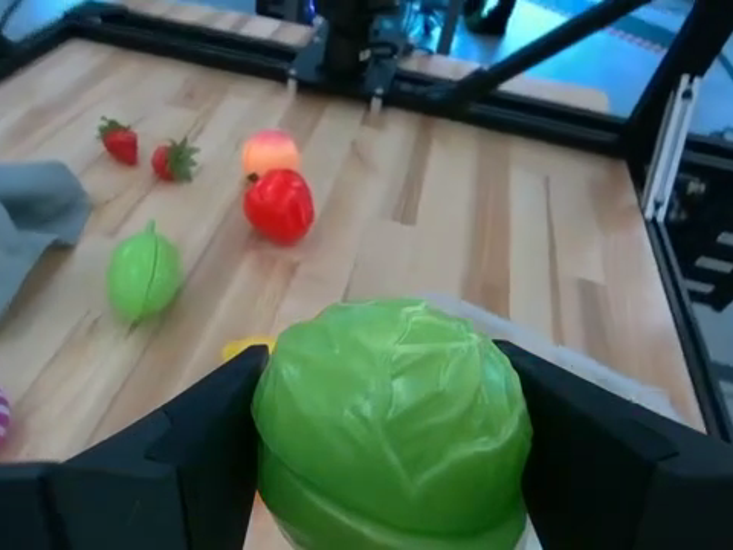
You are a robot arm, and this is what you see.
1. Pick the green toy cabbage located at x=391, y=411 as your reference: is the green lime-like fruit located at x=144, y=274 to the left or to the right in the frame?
left
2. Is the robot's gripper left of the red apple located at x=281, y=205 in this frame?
no
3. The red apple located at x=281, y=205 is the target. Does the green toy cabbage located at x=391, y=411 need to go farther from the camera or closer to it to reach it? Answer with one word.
farther
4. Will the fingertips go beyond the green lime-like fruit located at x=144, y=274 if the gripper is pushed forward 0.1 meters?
no
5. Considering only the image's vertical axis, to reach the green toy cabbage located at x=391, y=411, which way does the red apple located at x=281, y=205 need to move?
down
